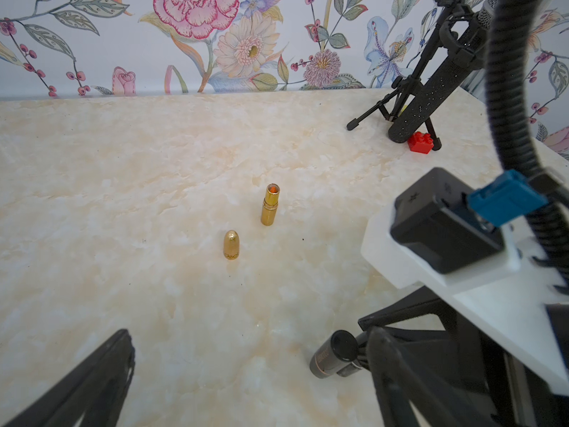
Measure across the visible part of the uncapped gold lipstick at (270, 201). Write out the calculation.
Actual size ≈ 5.8 cm
Edge pixels: (266, 226), (274, 183)
Apparent size = √((274 - 266)² + (226 - 183)²) = 44 px
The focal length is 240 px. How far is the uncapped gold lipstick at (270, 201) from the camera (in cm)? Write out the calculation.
Depth = focal length × actual size / apparent size = 240 × 5.8 / 44 = 31.6 cm
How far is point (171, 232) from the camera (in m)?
0.305
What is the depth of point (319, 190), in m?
0.372
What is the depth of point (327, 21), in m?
0.511
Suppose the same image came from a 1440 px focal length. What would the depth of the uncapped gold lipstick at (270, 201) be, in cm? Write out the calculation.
Depth = focal length × actual size / apparent size = 1440 × 5.8 / 44 = 189.8 cm
